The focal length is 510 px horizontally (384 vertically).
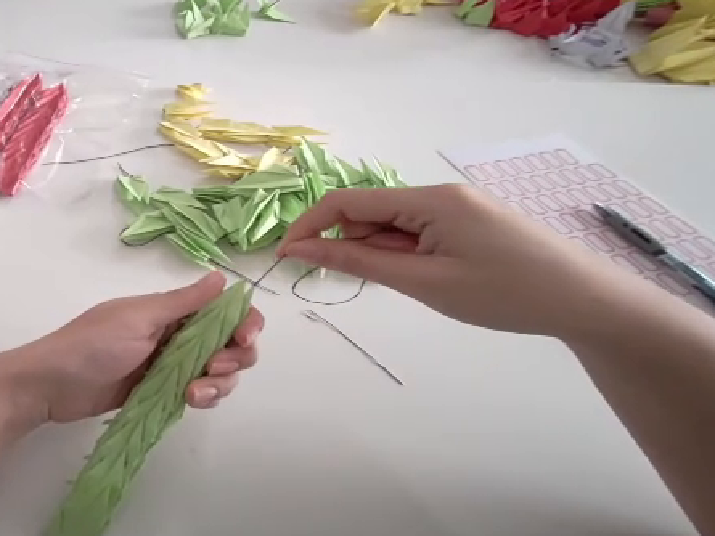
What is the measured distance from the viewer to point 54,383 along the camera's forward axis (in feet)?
0.658

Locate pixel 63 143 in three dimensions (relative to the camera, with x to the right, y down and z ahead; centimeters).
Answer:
(-22.6, -13.6, 36.4)

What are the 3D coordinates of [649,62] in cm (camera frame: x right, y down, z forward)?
(27.4, -28.3, 68.0)

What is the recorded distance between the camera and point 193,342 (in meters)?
0.245

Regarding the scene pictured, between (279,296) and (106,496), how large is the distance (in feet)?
0.600

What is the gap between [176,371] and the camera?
0.242m

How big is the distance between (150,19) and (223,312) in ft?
1.753

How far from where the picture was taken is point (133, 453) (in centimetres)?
23.5

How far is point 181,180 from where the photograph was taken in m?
0.378

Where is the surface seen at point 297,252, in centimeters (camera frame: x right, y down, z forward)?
(-2.5, -0.9, 24.8)

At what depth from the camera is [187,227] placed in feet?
1.115

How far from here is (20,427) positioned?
0.684ft

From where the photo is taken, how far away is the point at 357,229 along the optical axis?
0.256 m

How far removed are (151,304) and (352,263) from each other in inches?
3.57

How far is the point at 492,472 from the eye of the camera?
0.338 metres
